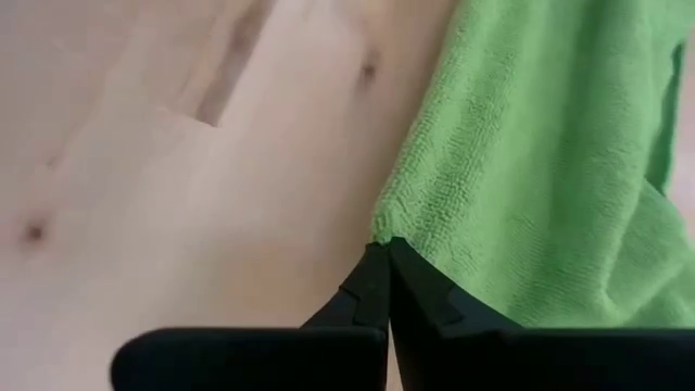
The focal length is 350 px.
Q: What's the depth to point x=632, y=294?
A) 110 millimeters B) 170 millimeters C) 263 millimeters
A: B
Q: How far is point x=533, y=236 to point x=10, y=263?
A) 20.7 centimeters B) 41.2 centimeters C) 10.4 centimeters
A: A
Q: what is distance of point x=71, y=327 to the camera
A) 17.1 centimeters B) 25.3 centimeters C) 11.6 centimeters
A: C
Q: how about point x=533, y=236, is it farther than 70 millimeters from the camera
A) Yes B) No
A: A
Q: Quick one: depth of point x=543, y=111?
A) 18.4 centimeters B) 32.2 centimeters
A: A
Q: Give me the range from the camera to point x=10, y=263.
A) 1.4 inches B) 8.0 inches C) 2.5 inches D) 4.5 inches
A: D
